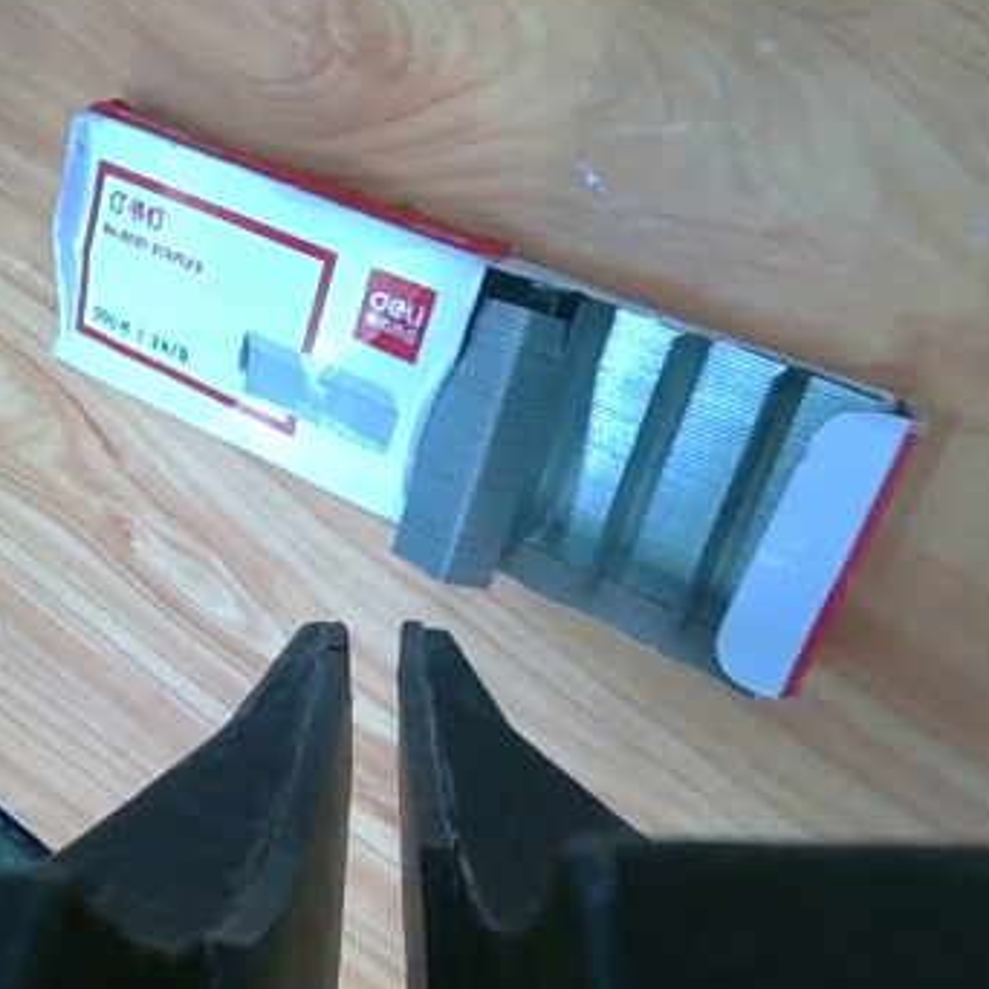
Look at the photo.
length (the grey staple strip at (490, 420))	3.6 cm
width (the grey staple strip at (490, 420))	1.5 cm
